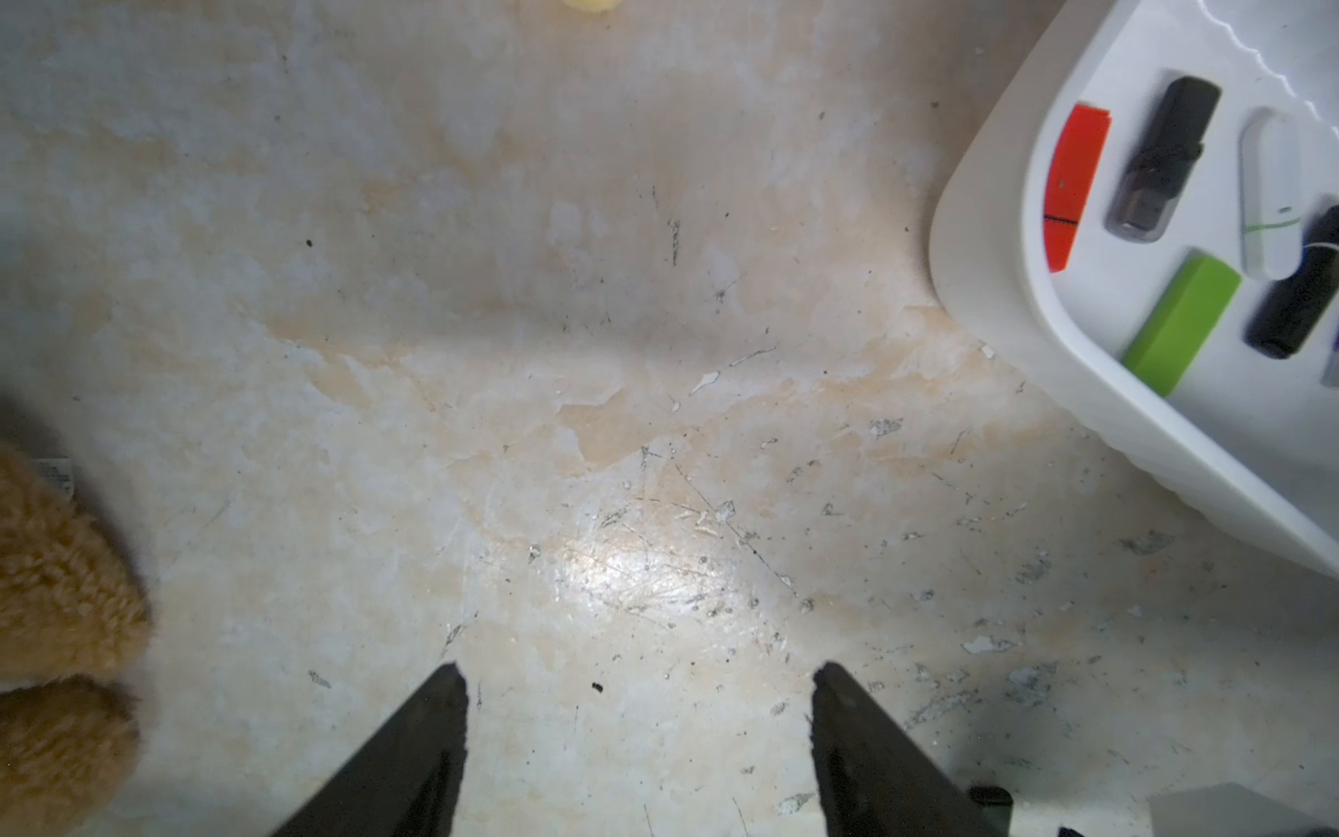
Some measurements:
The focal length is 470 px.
From the lens, the dark usb flash drive at x=1169, y=152 is about 7 in away.
